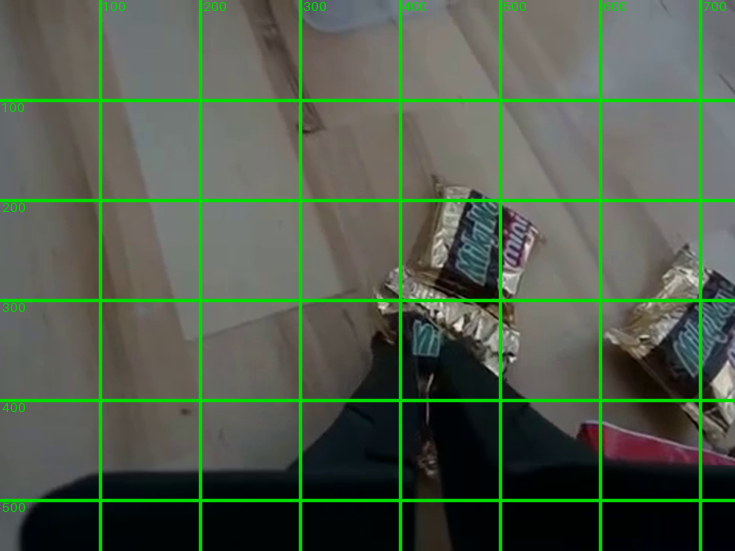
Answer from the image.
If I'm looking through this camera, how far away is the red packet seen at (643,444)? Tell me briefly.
Depth: 100 millimeters.
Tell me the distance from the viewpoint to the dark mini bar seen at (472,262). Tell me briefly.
122 millimeters from the camera.
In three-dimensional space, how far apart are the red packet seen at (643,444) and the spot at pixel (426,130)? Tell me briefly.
Estimated: 102 millimeters.
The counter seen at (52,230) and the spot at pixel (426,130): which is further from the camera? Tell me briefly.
The spot at pixel (426,130) is further away.
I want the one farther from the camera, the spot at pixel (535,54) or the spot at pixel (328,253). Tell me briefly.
The spot at pixel (535,54) is further away.
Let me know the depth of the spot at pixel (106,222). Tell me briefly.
About 129 millimeters from the camera.
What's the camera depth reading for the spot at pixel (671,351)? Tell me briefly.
Looks like 120 millimeters.
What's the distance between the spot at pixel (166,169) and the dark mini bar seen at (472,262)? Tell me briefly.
About 87 millimeters, straight-line.
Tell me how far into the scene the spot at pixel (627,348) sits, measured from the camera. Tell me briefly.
It's roughly 123 millimeters from the lens.
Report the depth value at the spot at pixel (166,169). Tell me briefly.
Roughly 137 millimeters.
